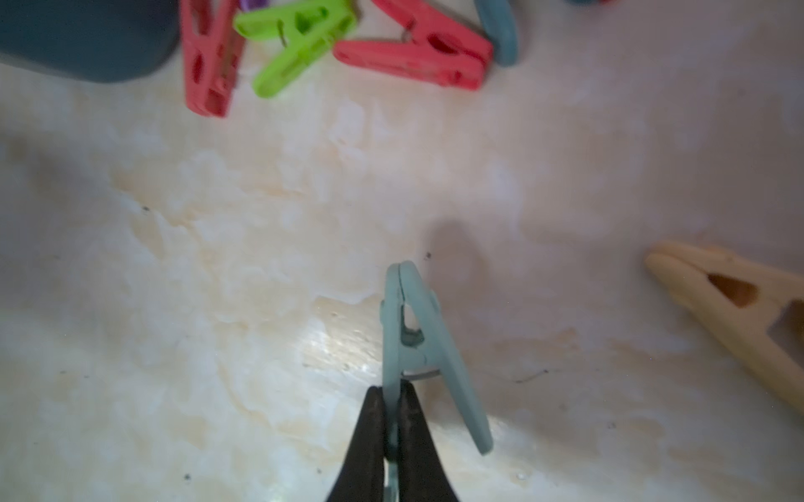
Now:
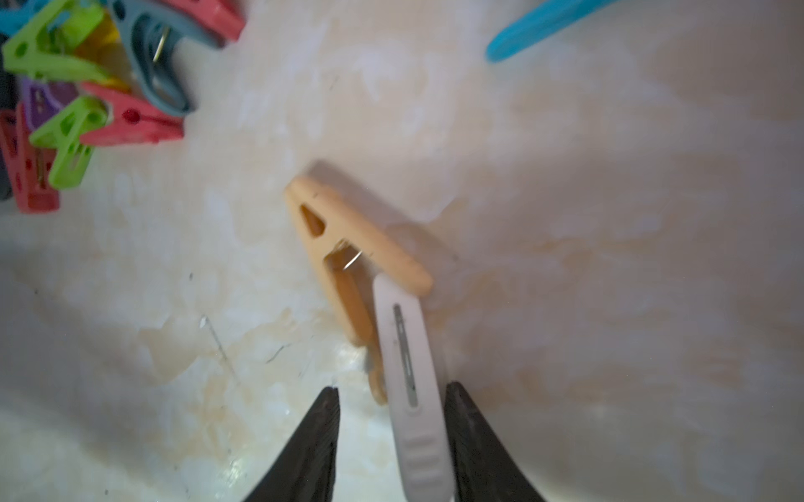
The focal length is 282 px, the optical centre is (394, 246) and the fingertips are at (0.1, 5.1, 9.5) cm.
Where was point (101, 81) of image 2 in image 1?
out of view
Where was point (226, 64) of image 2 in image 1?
[576, 24]
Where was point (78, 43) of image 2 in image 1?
out of view
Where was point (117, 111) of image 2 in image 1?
[421, 29]
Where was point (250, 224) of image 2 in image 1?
[548, 222]
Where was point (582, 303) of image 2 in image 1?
out of view
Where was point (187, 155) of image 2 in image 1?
[474, 113]
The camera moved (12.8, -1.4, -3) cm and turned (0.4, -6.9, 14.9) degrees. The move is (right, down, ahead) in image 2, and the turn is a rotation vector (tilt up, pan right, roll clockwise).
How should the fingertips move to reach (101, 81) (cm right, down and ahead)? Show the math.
Same point in image 1: out of view, so can't triangulate
Depth: about 12.8 cm
Right of the camera: about -13.4 cm
Down from the camera: about -7.0 cm
Offset = (right, down, depth) - fingertips = (-13.4, -7.0, 12.8) - (0.1, 5.1, 9.5) = (-13.5, -12.1, 3.3) cm
Between the fingers? no
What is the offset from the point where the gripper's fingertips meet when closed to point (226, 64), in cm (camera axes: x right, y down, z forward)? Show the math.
Same point in image 1: (576, 24)
Lens distortion: small
Corrected for the turn = (576, 24) rotated by (-0.4, 6.9, -14.9) degrees = (556, -36)
Parallax in x = 556 - 226 = 330 px
Pixels from centre = 556 - 394 = 162 px
Depth = (focal length * move right - pixels from centre * move ahead) / parallax = (282 * 12.8 - 162 * (-3)) / 330 = (3609.6 - (-486)) / 330 = 4095.6 / 330 = 12.4 cm
Right of the camera: about -7.4 cm
Down from the camera: about -7.5 cm
Offset = (right, down, depth) - fingertips = (-7.4, -7.5, 12.4) - (0.1, 5.1, 9.5) = (-7.5, -12.6, 2.9) cm
Between the fingers? no
